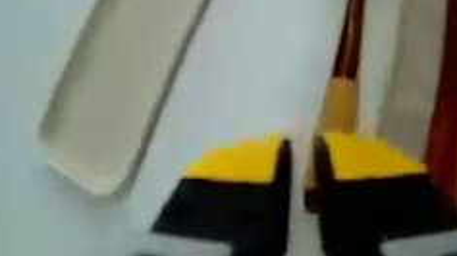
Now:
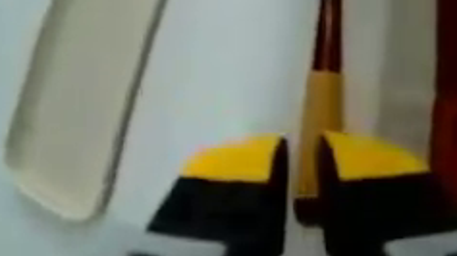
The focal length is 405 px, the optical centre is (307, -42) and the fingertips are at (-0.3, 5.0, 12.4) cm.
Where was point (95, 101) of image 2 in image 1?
[132, 91]
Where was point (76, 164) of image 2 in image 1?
[108, 146]
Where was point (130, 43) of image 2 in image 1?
[167, 44]
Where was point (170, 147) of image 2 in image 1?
[198, 136]
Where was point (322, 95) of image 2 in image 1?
[340, 99]
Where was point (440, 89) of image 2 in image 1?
[439, 100]
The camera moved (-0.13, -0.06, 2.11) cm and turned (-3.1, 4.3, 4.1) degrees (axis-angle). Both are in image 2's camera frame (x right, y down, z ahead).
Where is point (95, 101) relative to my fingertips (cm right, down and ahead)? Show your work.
In image 1: (132, 91)
Lens distortion: too large to triangulate
Depth by eye ≈ 14.2 cm
Right of the camera ≈ -8.7 cm
Down from the camera ≈ 5.8 cm
From the fingertips = (right, down, depth) - fingertips = (-8.7, 5.8, 14.2) - (-0.3, 5.0, 12.4) = (-8.4, 0.8, 1.8) cm
Between the fingers? no
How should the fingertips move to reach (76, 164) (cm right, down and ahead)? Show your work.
In image 1: (108, 146)
Lens distortion: too large to triangulate
Depth by eye ≈ 12.9 cm
Right of the camera ≈ -9.4 cm
Down from the camera ≈ 8.4 cm
From the fingertips = (right, down, depth) - fingertips = (-9.4, 8.4, 12.9) - (-0.3, 5.0, 12.4) = (-9.1, 3.4, 0.5) cm
Between the fingers? no
